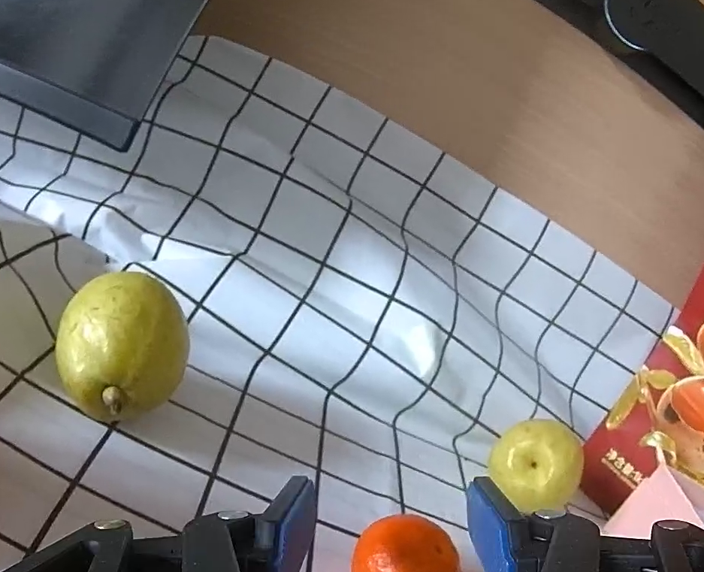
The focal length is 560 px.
As for the yellow apple seen at <536, 464> and the lemon seen at <121, 343>, the farther away is the yellow apple.
From where the picture was taken, the checked cloth seen at <358, 249> is about 35.0 cm away.
The distance separating the lemon seen at <121, 343> and the point at <311, 252> is roughly 17.1 cm.
The actual distance between the small mandarin seen at <406, 566> and the checked cloth seen at <358, 249> is close to 21.0 cm.
